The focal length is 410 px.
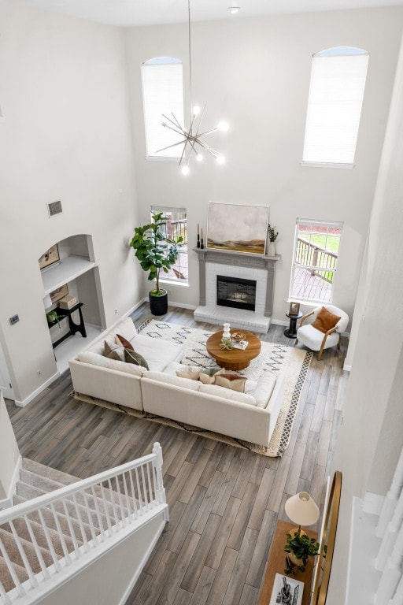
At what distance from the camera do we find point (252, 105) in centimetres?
764

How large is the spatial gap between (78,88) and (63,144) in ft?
3.38

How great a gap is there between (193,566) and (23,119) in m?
6.20

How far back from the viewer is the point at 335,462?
3678 mm

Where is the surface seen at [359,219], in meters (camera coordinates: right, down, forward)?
(2.95, -1.55, 7.64)

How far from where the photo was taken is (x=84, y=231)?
25.0 ft

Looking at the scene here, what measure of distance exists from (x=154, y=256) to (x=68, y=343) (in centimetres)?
256

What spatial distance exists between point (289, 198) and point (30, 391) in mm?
5944

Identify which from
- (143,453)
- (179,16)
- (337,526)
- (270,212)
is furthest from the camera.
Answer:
(270,212)

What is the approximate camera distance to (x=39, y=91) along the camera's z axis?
6.12 meters

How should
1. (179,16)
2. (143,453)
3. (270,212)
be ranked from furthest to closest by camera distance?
(270,212), (179,16), (143,453)

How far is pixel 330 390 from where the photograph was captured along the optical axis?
280 inches

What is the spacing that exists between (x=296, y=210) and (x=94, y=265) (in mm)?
4122

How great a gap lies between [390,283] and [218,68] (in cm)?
730

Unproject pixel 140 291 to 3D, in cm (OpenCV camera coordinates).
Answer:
(-151, -26, 1009)

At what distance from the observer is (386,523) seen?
1280 millimetres

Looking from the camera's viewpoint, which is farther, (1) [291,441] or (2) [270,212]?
(2) [270,212]

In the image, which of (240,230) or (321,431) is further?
(240,230)

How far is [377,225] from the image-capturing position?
4340 mm

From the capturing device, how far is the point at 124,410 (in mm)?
6648

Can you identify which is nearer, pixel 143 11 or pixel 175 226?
pixel 143 11

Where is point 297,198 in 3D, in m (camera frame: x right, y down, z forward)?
(1.89, -2.02, 8.00)

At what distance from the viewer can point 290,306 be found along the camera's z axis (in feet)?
28.1
